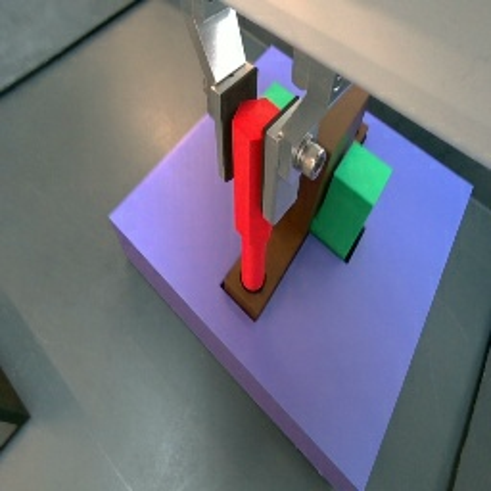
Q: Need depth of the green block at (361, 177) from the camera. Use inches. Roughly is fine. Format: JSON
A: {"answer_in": 8}
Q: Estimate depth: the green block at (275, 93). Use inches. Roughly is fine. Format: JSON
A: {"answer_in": 9}
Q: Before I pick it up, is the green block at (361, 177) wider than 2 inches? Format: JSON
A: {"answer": false}
